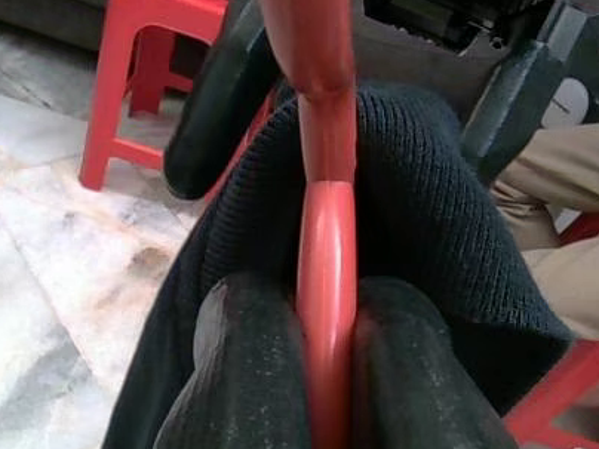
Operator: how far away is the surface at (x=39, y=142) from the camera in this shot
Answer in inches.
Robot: That's 47.4 inches.
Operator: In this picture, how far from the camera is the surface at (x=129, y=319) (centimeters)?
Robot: Close to 97.2 centimeters.
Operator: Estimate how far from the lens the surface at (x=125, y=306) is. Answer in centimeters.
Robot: It's about 98.9 centimeters away.
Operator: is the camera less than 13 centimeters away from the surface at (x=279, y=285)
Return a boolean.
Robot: true
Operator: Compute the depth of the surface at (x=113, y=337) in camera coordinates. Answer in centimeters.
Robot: Around 93.8 centimeters.
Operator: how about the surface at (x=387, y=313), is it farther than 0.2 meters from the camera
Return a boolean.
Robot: false
